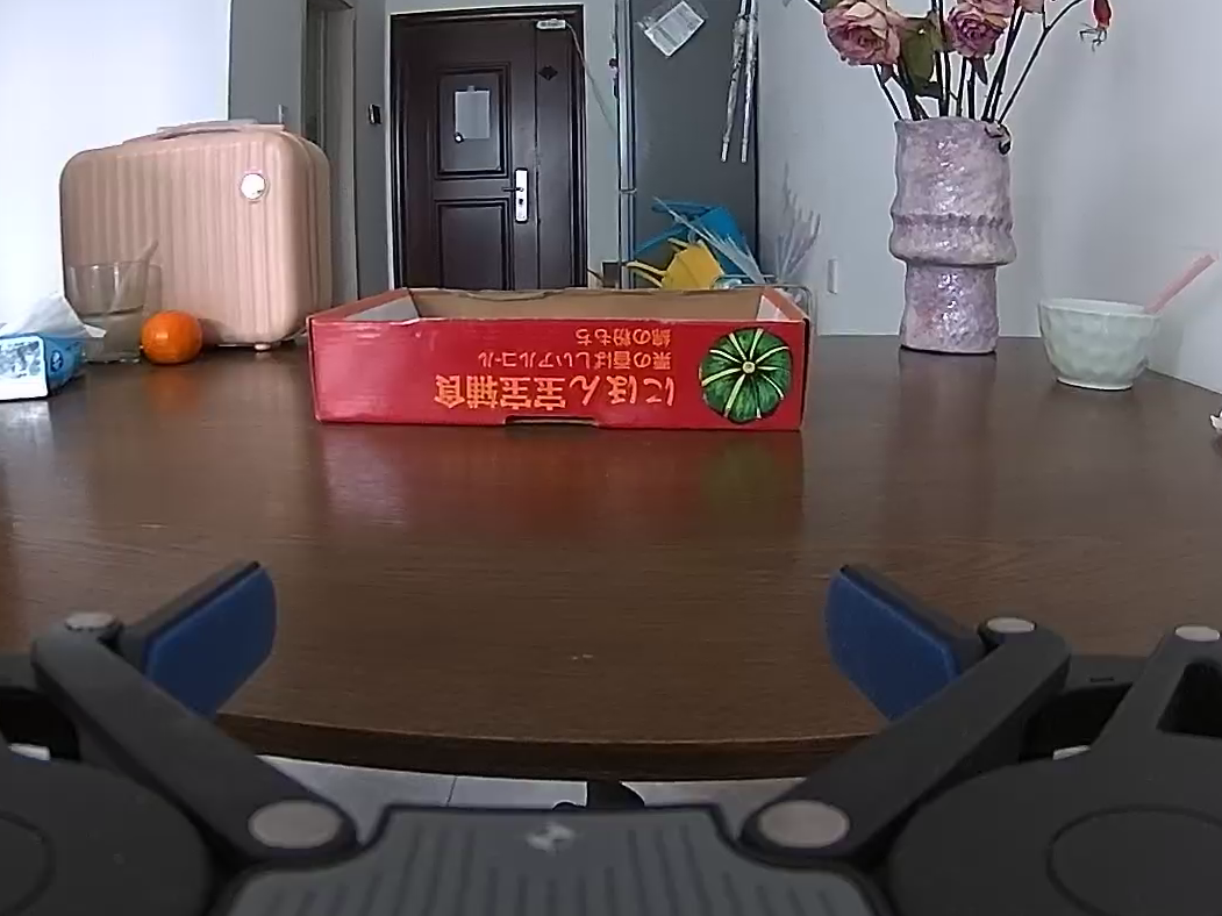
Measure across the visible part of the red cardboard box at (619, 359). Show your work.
True size ≈ 32.3 cm
Endpoints: (310, 362), (808, 358)
Size in the image = √((808 - 310)² + (362 - 358)²) = 498 px
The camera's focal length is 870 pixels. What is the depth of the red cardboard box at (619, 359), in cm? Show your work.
Depth = focal length × true size / size in the image = 870 × 32.3 / 498 = 56.4 cm
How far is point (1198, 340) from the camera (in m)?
0.651
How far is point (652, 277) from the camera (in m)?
3.233
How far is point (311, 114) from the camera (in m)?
3.991
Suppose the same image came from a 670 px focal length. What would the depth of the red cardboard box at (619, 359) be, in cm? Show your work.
Depth = focal length × true size / size in the image = 670 × 32.3 / 498 = 43.5 cm
